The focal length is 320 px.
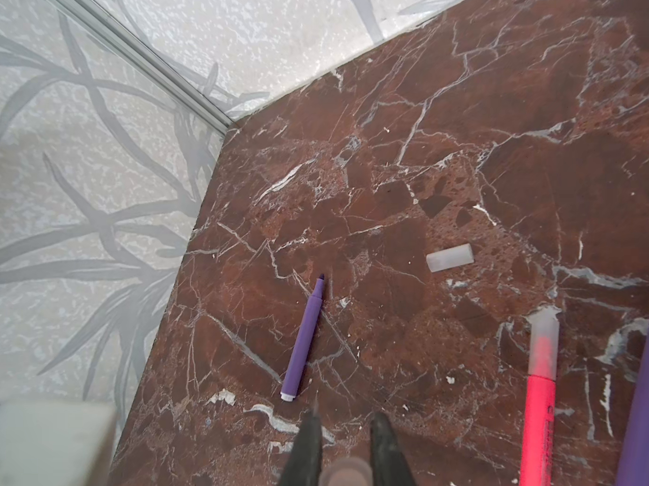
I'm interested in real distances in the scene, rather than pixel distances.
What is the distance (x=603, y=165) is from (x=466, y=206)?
10.0cm

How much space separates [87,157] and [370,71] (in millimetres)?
475

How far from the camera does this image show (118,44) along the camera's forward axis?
22.75 inches

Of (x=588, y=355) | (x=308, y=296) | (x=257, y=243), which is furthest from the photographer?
(x=257, y=243)

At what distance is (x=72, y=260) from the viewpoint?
1.706 feet

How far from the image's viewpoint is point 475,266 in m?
0.255

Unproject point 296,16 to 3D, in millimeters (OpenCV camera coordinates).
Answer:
(-41, -329, 498)

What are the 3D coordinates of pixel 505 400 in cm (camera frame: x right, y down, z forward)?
(12.5, 10.1, 20.9)

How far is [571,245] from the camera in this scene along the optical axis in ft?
0.717

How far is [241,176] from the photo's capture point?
1.859ft

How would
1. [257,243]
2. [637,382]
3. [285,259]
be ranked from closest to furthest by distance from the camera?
[637,382], [285,259], [257,243]

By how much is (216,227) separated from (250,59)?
0.292 meters

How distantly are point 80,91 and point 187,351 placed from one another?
43.9cm

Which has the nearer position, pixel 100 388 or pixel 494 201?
pixel 494 201

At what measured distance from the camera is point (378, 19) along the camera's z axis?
47.4cm

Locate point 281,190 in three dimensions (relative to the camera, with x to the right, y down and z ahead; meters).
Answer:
(-0.063, -0.071, 0.475)

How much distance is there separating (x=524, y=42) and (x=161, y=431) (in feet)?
1.992

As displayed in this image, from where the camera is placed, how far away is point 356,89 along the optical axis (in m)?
0.457

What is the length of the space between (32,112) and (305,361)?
53.9cm

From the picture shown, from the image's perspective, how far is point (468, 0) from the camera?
0.382 m

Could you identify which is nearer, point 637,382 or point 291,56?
point 637,382

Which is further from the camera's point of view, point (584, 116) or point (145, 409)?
point (145, 409)

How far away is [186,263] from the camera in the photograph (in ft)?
1.878
